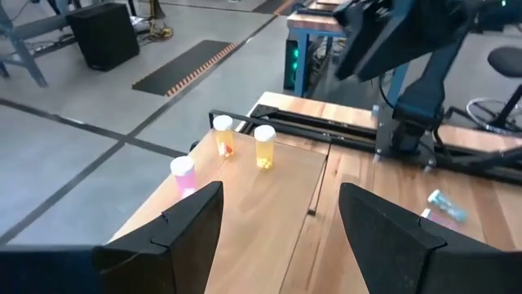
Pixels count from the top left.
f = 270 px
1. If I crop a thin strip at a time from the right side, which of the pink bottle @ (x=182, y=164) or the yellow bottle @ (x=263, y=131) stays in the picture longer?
The pink bottle
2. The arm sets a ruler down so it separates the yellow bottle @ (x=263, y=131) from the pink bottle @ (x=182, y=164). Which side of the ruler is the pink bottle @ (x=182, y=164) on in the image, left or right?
Left
